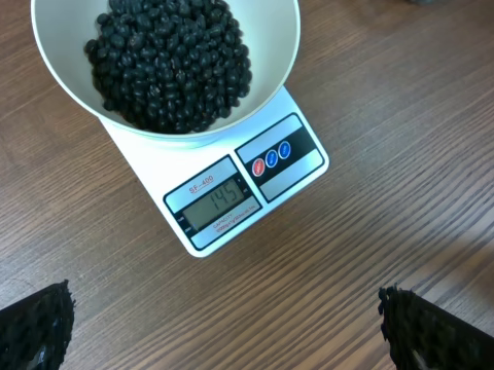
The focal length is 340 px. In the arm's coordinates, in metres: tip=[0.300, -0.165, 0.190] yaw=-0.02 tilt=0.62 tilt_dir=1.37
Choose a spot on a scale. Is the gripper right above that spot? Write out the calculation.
Scale: pixel (302, 163)
Going straight down, the gripper lands at: (205, 258)
Error right in the image ≈ 0.084 m
Error up in the image ≈ 0.084 m
Image right, in the arm's axes = (cos(yaw), sin(yaw)) = (cos(-0.02), sin(-0.02)) = (1.000, -0.020)
Image up, in the arm's axes = (-sin(yaw), cos(yaw)) = (0.020, 1.000)
Move = error right · image right + error up · image up = 0.084 · (1.000, -0.020) + 0.084 · (0.020, 1.000) = (0.086, 0.082) m
Goal = tip + move = (0.300, -0.165) + (0.086, 0.082) = (0.386, -0.083) m
Distance to move = √(0.086² + 0.082²) = 0.119 m
Lined up (within 0.02 m)? 0.119 ≥ 0.02, so no
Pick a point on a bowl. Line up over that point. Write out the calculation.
Bowl: pixel (60, 46)
Going straight down, the gripper lands at: (205, 258)
Error right in the image ≈ -0.102 m
Error up in the image ≈ 0.141 m
Image right, in the arm's axes = (cos(yaw), sin(yaw)) = (cos(-0.02), sin(-0.02)) = (1.000, -0.020)
Image up, in the arm's axes = (-sin(yaw), cos(yaw)) = (0.020, 1.000)
Move = error right · image right + error up · image up = -0.102 · (1.000, -0.020) + 0.141 · (0.020, 1.000) = (-0.099, 0.143) m
Goal = tip + move = (0.300, -0.165) + (-0.099, 0.143) = (0.201, -0.022) m
Distance to move = √((-0.099)² + 0.143²) = 0.174 m
Lined up already (within 0.02 m)? 0.174 ≥ 0.02, so no
